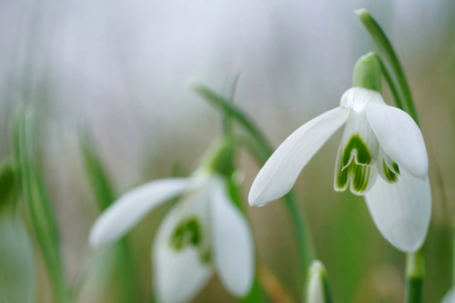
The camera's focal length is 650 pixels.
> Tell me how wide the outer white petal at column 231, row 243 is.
0.3 inches
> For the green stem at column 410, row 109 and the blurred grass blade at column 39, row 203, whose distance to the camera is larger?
the blurred grass blade
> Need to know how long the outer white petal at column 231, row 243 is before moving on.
0.9 inches
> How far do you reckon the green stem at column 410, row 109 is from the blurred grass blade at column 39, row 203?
2.8 inches
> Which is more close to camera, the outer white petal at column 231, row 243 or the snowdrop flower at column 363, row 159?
the snowdrop flower
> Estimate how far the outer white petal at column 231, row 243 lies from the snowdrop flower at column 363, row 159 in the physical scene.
1.5 inches
